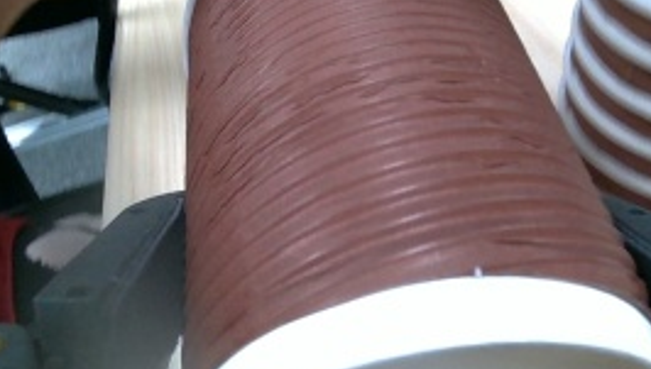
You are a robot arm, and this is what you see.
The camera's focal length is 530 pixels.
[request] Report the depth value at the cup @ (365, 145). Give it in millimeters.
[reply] It's 64 mm away.
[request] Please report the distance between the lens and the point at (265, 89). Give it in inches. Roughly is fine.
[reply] 3 in or so.
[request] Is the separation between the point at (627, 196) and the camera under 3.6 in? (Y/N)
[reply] N
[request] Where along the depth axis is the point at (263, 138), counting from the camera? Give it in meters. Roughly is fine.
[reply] Around 0.07 m.
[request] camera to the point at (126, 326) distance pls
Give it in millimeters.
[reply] About 67 mm.
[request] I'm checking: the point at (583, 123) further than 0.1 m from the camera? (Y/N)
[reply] Y
